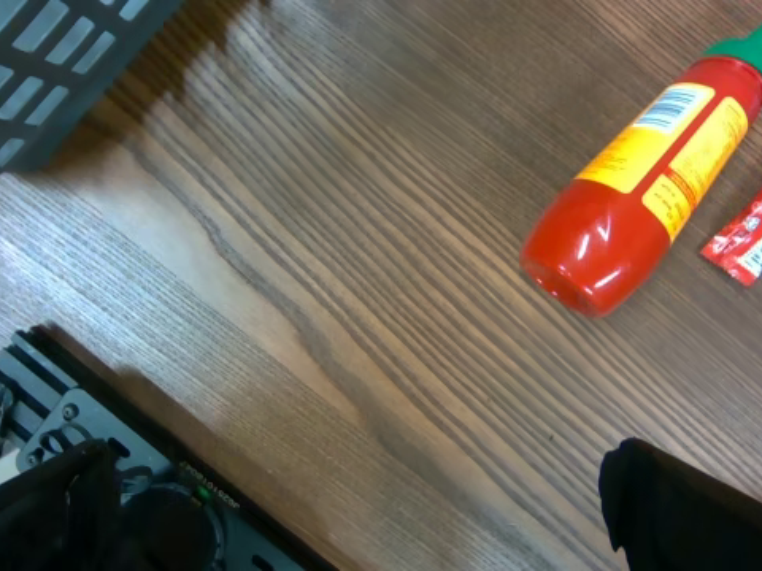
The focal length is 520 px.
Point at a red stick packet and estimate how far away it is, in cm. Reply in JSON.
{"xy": [742, 248], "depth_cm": 28.9}
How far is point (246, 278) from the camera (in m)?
0.318
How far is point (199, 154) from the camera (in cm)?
31.3
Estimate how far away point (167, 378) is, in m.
0.328
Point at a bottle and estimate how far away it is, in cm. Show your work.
Pixel: (605, 232)
Edges: (631, 123), (707, 188)
Span in the image = sqrt((707 - 631)^2 + (188 - 123)^2) = 100 px
Actual span: about 5.0 cm
Depth = focal length * actual span / span in the image = 520 * 5.0 / 100 = 26.0 cm
